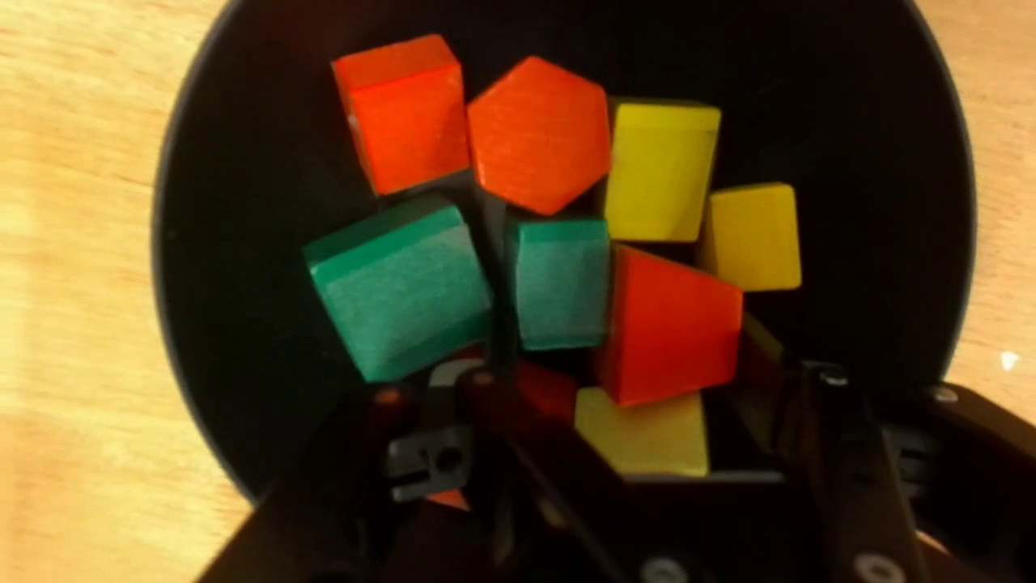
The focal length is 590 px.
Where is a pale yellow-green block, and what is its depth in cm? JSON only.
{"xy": [664, 132], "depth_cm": 14.6}
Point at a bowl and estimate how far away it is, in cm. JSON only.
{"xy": [821, 74], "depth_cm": 13.3}
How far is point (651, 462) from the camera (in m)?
0.140
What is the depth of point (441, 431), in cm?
11.3
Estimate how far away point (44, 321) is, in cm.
18.6
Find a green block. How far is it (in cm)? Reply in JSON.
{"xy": [397, 276], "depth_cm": 14.6}
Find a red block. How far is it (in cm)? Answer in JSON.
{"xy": [667, 355], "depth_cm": 14.6}
